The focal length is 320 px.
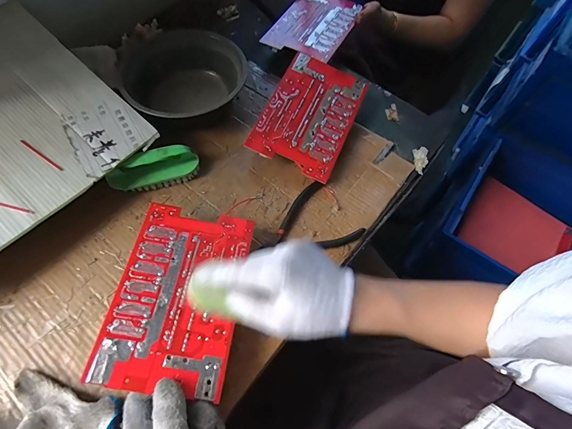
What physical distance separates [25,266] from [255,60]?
48.5cm

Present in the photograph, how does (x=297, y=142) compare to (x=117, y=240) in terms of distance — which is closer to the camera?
(x=117, y=240)

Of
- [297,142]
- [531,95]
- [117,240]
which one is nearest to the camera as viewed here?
[117,240]

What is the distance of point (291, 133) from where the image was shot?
47.2 centimetres

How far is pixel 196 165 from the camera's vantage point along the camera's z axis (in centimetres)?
46.1

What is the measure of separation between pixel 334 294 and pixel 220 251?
153 mm

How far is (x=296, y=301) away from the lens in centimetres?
27.8

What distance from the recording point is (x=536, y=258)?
30.93 inches

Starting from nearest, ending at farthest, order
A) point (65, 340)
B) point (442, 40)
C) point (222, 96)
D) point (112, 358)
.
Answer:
1. point (112, 358)
2. point (65, 340)
3. point (222, 96)
4. point (442, 40)

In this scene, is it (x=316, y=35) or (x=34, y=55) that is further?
(x=316, y=35)

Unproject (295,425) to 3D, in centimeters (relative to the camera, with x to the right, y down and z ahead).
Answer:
(1.4, 31.6, 48.3)

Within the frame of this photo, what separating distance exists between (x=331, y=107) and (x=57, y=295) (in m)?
0.446

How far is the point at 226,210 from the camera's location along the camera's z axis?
0.451m

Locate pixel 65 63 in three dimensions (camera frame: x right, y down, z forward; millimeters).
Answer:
(-312, -214, 455)

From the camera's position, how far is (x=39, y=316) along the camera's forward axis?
0.368 meters

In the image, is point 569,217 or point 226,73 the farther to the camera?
point 569,217

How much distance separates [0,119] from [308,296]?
452 mm

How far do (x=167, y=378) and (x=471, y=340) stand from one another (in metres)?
0.284

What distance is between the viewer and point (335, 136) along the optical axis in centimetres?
48.3

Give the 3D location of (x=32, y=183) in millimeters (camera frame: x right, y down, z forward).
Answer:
(-304, -37, 386)

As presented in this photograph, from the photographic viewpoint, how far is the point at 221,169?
0.481m

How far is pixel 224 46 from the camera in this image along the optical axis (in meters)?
0.529

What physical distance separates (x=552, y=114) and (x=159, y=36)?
91.1 centimetres
